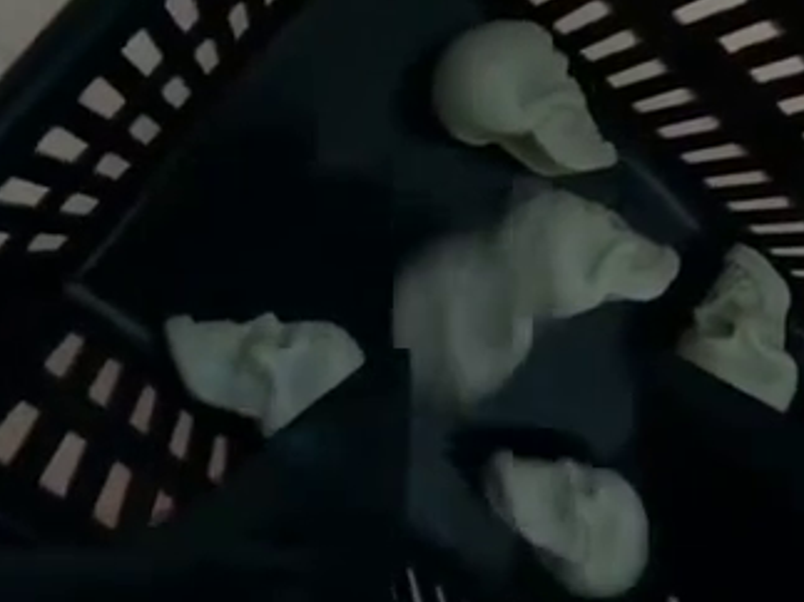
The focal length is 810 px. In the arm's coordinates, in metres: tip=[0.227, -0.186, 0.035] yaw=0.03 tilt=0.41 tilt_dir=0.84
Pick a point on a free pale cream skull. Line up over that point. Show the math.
Free pale cream skull: at (509, 93)
Going straight down, the gripper lands at: (452, 344)
Error right in the picture ≈ 0.007 m
Error up in the picture ≈ 0.041 m
Picture right, in the arm's axes = (cos(yaw), sin(yaw)) = (cos(0.03), sin(0.03)) = (1.000, 0.030)
Picture up, in the arm's axes = (-sin(yaw), cos(yaw)) = (-0.030, 1.000)
Move = error right * picture right + error up * picture up = 0.007 * (1.000, 0.030) + 0.041 * (-0.030, 1.000) = (0.006, 0.041) m
Target = tip + move = (0.227, -0.186) + (0.006, 0.041) = (0.233, -0.145) m
Distance to move = sqrt(0.006^2 + 0.041^2) = 0.041 m
Lined up to begin with (within 0.02 m)? 0.041 >= 0.02, so no
